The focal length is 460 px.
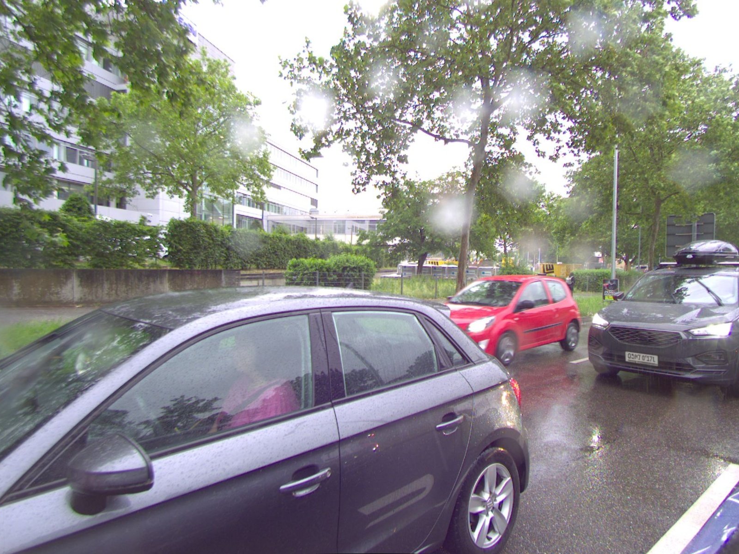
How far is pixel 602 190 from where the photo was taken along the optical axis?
934 inches

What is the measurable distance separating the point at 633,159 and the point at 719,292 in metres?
18.6

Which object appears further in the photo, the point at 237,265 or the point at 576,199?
the point at 576,199

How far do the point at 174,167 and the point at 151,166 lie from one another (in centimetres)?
217

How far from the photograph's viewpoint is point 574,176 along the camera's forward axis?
24.3 meters

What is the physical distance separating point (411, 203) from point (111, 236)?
23.0 m

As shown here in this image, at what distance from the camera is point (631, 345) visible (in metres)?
5.99

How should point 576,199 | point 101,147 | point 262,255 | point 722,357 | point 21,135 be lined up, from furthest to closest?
point 576,199
point 262,255
point 101,147
point 21,135
point 722,357

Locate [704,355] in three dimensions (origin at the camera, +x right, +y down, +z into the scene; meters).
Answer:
(4.02, 0.91, 5.48)

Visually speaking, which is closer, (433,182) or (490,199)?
(490,199)

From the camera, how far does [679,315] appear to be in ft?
19.1

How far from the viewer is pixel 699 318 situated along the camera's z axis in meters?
5.66

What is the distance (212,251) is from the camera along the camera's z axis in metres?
18.7

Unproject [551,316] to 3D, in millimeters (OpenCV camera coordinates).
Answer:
(3380, 707, 8482)

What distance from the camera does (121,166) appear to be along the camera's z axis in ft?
94.2

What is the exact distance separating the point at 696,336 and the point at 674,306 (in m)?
0.77

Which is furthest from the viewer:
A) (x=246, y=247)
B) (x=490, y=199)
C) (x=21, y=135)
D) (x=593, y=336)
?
(x=246, y=247)

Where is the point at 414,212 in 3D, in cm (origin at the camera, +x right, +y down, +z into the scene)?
(343, -479, 3516)

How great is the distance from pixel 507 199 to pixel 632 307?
9.45 meters

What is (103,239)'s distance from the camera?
15.9m

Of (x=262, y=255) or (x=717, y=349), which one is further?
(x=262, y=255)

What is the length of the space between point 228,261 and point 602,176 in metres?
18.8

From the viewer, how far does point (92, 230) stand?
15.5 m
